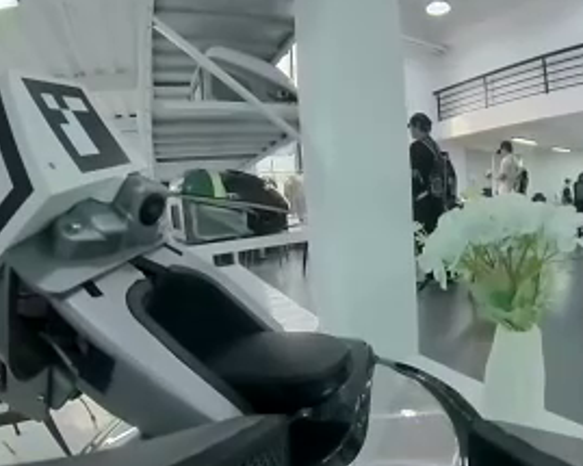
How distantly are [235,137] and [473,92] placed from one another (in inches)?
276.09

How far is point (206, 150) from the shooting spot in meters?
1.68

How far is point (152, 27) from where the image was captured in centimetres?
88.9

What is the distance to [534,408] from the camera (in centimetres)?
25.9

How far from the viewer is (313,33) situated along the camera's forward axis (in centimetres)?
90.0

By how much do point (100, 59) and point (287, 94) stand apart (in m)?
3.38

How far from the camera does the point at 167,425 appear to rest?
0.364ft

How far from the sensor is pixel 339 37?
859 millimetres

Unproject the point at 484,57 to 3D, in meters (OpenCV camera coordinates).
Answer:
(4.030, -4.041, 6.032)

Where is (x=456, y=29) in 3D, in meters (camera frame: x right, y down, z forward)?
(3.623, -4.986, 6.543)

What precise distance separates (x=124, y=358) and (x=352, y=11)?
1.03 m

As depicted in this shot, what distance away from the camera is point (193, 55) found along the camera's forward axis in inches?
36.82

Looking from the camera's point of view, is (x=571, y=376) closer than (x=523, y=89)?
Yes

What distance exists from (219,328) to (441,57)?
29.328 ft

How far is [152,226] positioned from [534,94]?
7.39m

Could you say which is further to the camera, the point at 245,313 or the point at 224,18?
the point at 224,18

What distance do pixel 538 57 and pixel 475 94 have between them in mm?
1602

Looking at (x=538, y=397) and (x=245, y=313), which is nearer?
(x=245, y=313)

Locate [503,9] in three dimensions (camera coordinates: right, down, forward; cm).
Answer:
(420.0, -497.6, 538.7)

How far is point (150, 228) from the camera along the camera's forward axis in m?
0.18

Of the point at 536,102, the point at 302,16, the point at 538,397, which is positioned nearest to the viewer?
the point at 538,397

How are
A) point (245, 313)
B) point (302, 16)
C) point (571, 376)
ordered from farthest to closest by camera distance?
point (571, 376), point (302, 16), point (245, 313)

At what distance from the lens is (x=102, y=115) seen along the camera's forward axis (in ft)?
0.57
